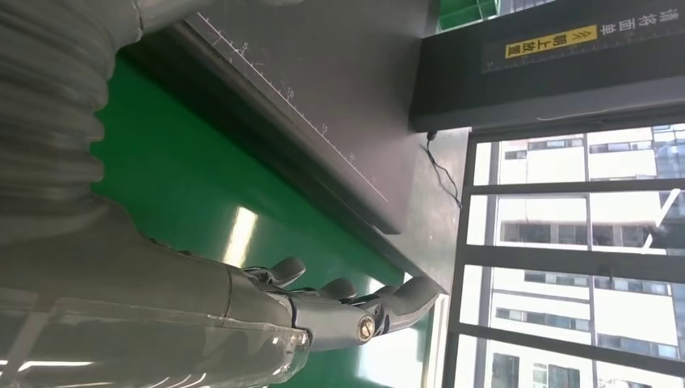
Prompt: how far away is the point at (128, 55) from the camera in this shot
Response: 8.3 in

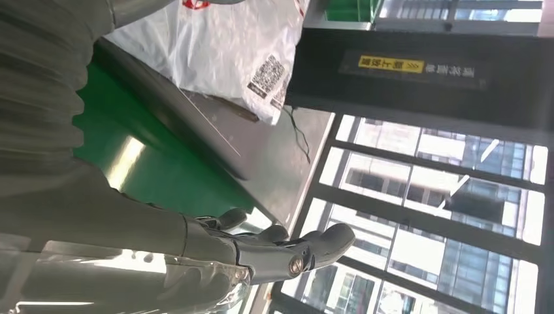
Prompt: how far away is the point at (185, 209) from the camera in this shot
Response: 15.4 in

